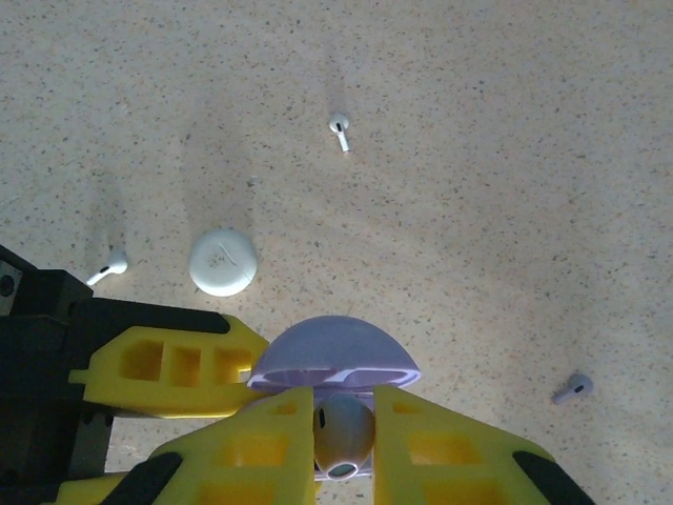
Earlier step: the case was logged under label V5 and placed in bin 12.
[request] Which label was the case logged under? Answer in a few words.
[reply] Label V5
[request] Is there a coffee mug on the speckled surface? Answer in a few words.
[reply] No, there isn't.
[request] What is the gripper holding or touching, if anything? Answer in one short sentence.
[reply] The yellow fingers are around a white earbud at the open purple case.
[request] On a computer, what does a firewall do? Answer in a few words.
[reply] Filters network traffic
[request] Checking: how far is the earbud at column 344, row 426 from my camera right now, in cm?
[reply] About 8.5 cm.
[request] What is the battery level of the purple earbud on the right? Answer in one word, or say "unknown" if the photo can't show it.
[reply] Unknown
